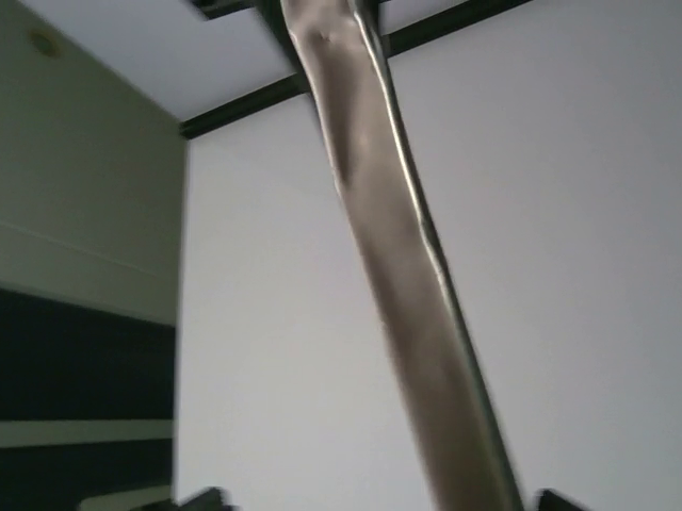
Which of the point at 485,216 and the point at 161,282 is at the front, depth-wise? -> The point at 485,216
The point at 27,262 or the point at 526,87: which one is nearer the camera? -> The point at 526,87
How far into the scene is the point at 681,80, counting from the camera? -> 60.6 centimetres
the point at 292,77 further than 50 centimetres from cam
True or false? -> True
Let me know the depth of the point at 43,155. -> 161.4 centimetres
I'd like to know the distance between the point at 27,262 and the point at 43,155. -> 38.0 centimetres
I'm wondering how far the point at 485,216 is from the point at 681,80. -> 33.0 centimetres
